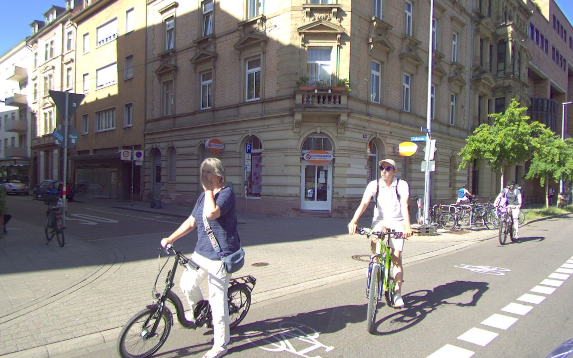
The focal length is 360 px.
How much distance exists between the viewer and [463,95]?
25.0 metres

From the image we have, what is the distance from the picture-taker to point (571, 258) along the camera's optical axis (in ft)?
28.3

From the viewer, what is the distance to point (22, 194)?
97.1 feet

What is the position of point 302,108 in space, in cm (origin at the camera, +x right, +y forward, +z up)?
(63, 1541, 283)

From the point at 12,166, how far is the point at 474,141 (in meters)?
50.7

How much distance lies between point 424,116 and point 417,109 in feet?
2.86

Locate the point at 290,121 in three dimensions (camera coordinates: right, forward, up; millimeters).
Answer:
(148, 16232, 2454)

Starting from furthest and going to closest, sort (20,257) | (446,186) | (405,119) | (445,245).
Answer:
(446,186), (405,119), (445,245), (20,257)

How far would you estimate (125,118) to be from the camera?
2499 centimetres

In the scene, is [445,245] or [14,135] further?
[14,135]

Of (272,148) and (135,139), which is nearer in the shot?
(272,148)

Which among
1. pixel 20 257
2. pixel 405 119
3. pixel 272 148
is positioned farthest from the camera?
pixel 405 119

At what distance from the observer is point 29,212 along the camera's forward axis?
1605 cm

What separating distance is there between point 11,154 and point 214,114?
3046 cm

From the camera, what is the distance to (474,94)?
26.1m

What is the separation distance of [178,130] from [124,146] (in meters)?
6.58

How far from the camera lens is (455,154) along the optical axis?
24.6m

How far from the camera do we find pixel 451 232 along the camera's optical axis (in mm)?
12828

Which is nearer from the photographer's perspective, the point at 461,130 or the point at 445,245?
the point at 445,245

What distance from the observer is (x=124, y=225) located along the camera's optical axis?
12.7m

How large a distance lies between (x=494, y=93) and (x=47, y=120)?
38.3 m

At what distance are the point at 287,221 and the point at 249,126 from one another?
5.57 m

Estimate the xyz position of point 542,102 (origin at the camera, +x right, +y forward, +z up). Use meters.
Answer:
(23.50, 35.80, 6.76)
